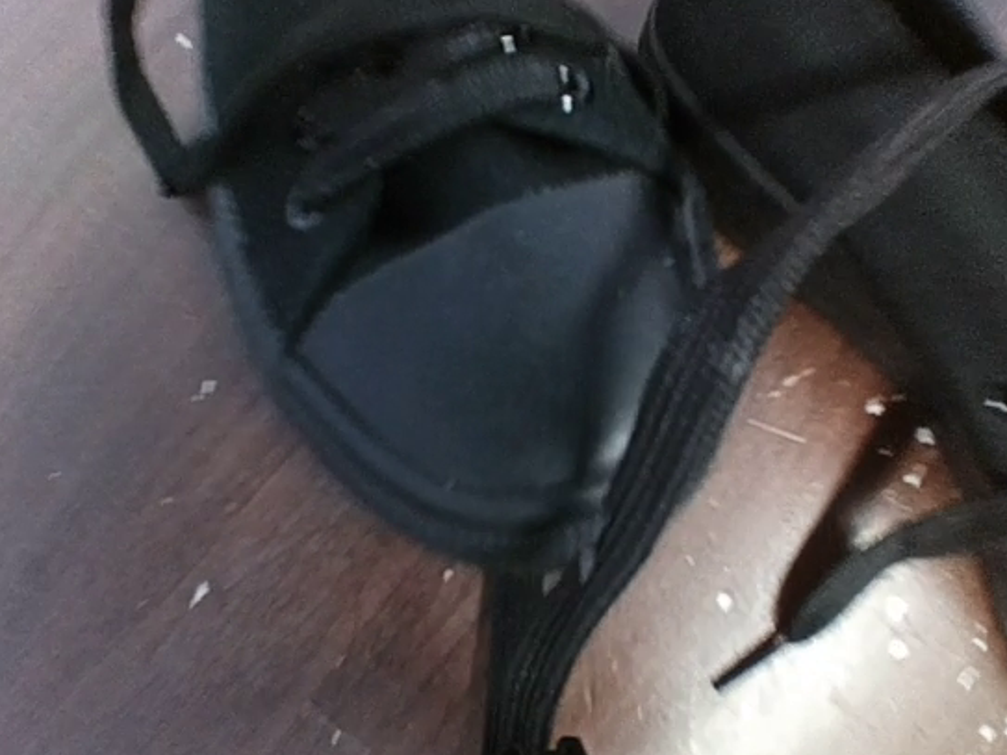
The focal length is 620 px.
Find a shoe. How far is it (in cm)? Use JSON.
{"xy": [464, 223], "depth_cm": 8.3}
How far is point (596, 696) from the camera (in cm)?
12.3
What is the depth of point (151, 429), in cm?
13.2
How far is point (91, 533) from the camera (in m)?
0.130
